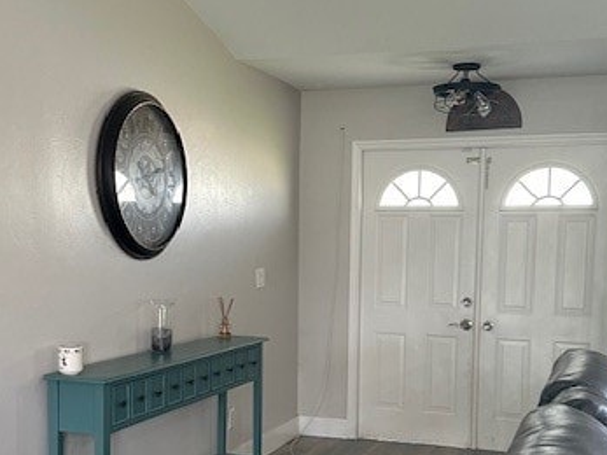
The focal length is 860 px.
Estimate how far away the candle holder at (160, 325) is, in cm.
396.7
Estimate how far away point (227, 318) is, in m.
4.734
